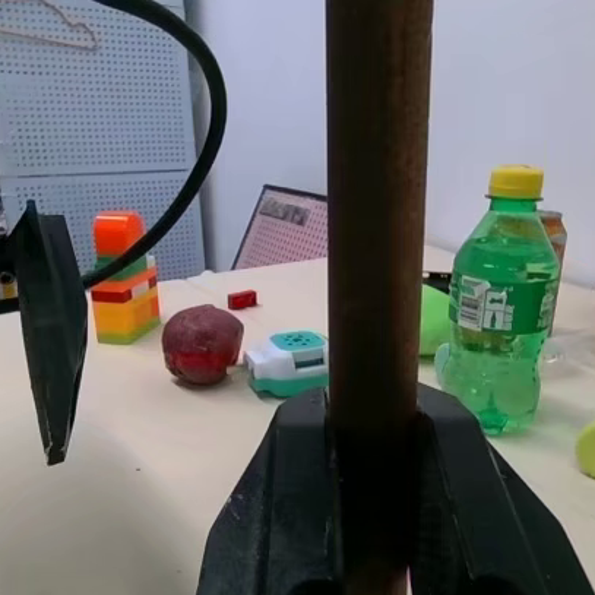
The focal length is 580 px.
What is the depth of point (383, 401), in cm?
7.7
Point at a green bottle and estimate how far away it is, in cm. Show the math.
Pixel: (496, 306)
Edge pixels: (450, 289), (554, 307)
Span in pixels = sqrt((554 - 450)^2 + (307 - 289)^2) = 106 px
Real span ≈ 6.1 cm
Distance = focal length * real span / span in pixels = 580 * 6.1 / 106 = 33.4 cm
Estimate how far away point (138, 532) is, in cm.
27.4
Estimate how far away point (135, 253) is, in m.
0.23
